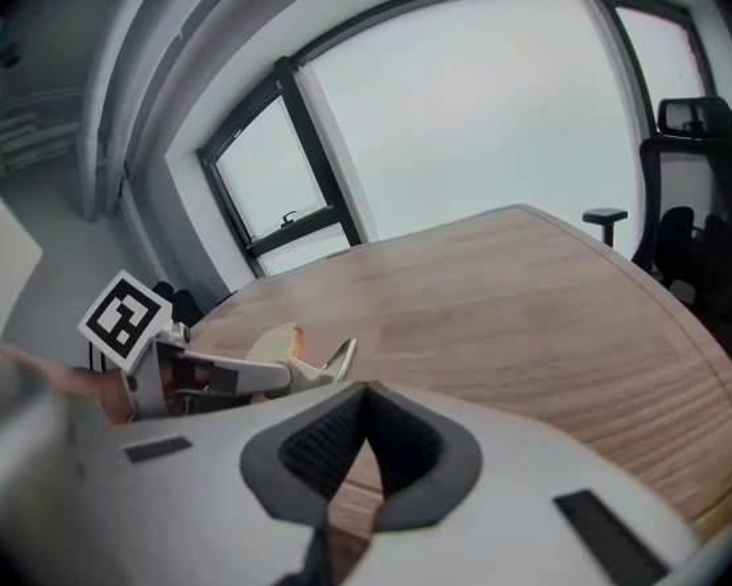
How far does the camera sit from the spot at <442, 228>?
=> Roughly 23 in.
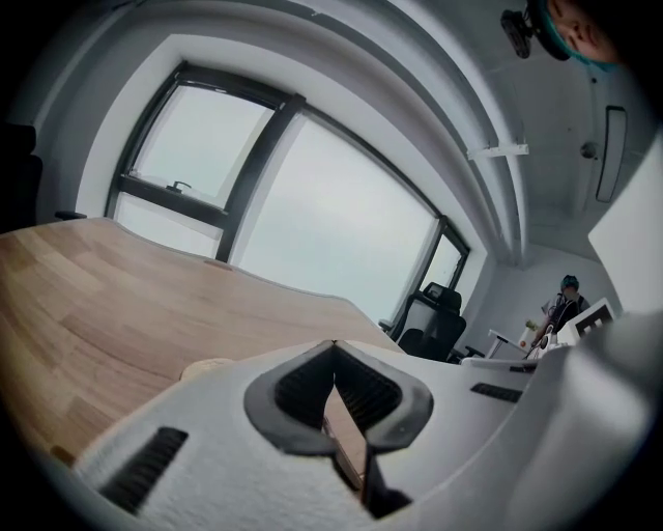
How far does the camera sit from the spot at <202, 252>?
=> Roughly 31 in.
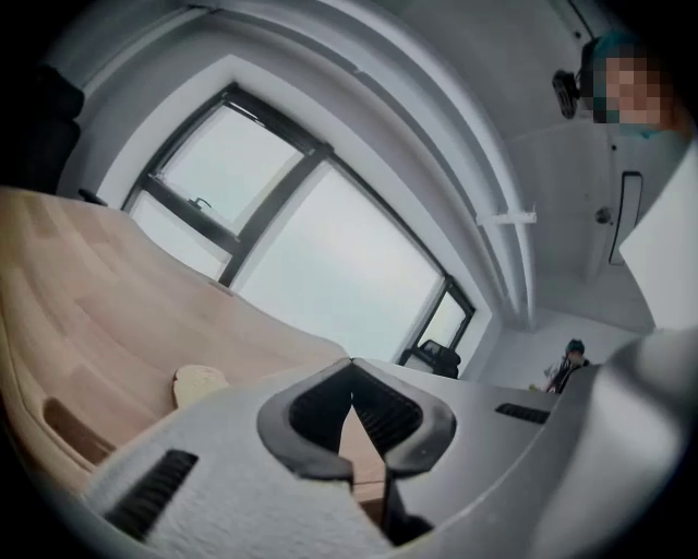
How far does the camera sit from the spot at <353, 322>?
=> Roughly 53 in.
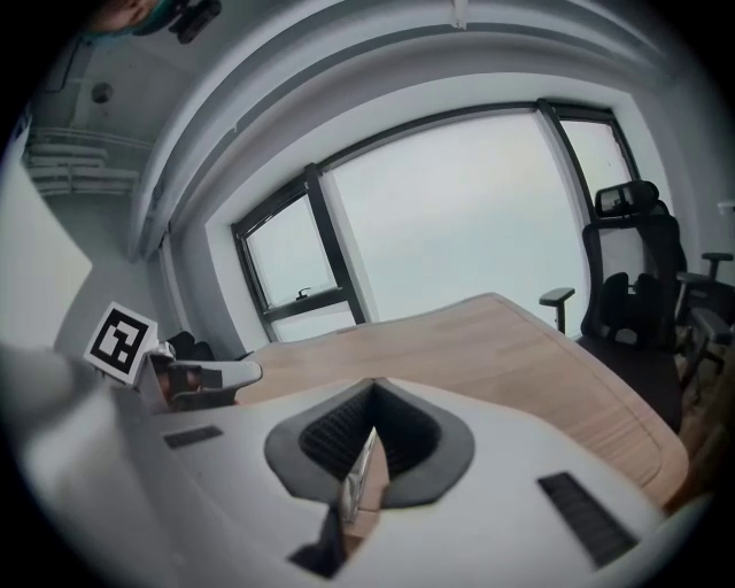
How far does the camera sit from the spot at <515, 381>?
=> Roughly 9 in.
